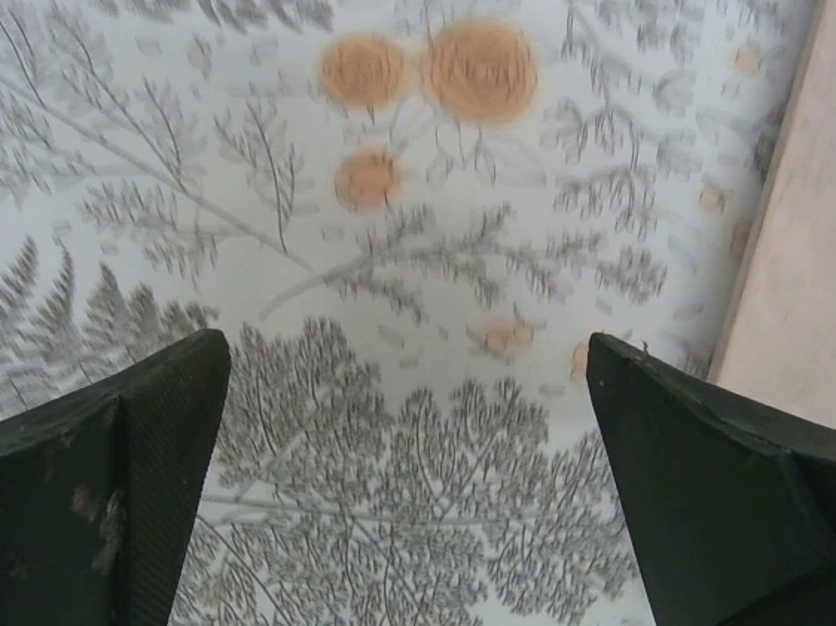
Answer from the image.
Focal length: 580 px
1. how far left-right is the flat pale pink rectangular tray at (823, 210) relative to the hand
I need it in centimeters. Return JSON. Positive means right.
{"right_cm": 14.1}
2. If the gripper moves 4 centimeters in the direction it points, is it still short of the flat pale pink rectangular tray at (823, 210), or not? Return JSON.
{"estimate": true}
